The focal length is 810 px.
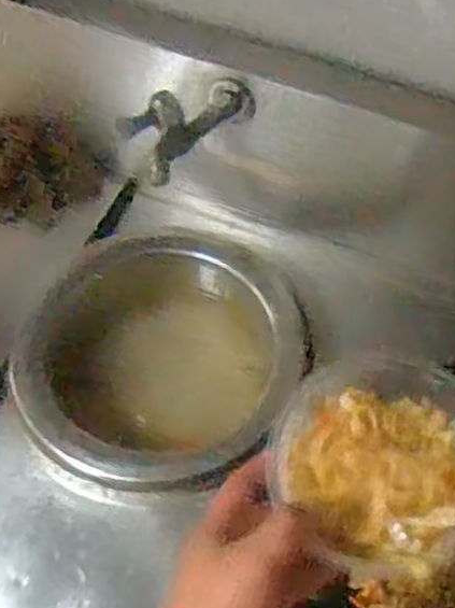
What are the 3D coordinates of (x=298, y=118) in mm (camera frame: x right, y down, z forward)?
(83, -211, 971)

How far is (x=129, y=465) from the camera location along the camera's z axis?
0.798 meters

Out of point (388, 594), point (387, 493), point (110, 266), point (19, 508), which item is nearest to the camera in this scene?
point (387, 493)

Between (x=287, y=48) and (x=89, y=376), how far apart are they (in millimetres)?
434

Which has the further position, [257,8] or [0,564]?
[257,8]

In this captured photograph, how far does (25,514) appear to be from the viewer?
761 mm

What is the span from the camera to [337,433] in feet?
1.669

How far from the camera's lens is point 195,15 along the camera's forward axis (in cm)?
90.7

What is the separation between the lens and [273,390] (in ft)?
2.733

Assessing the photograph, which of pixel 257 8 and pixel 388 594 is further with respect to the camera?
pixel 257 8

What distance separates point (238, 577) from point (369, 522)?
100 millimetres

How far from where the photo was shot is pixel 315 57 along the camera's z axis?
3.124 ft

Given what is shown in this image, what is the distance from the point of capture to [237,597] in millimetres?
427

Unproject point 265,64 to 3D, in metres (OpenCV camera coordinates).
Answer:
(0.043, -0.266, 0.952)

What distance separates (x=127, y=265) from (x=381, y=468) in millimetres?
506

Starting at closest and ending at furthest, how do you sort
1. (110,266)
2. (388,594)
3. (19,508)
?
(388,594), (19,508), (110,266)

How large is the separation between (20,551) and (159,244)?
0.379 m

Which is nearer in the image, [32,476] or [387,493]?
[387,493]

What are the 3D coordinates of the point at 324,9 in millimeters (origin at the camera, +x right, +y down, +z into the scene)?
(107, -318, 929)

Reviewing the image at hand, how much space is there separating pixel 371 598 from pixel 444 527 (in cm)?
24.5

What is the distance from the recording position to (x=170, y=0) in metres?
0.891

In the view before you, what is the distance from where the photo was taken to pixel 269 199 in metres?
0.994

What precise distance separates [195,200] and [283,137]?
0.127 meters
